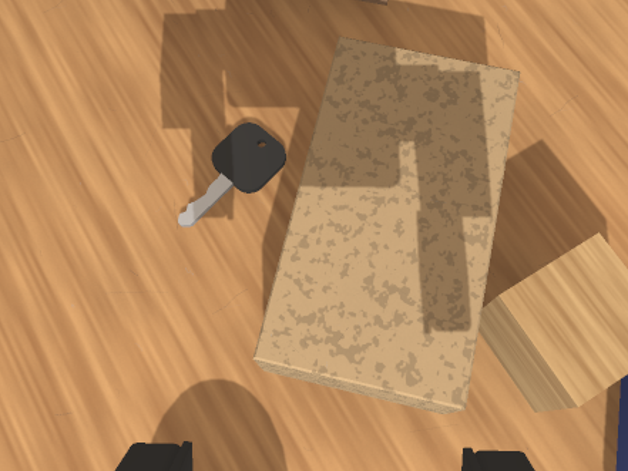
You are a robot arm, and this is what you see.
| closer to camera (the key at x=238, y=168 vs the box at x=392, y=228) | the box |
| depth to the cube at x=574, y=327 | 20.5 cm |
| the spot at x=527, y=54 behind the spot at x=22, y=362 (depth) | 4.1 cm |
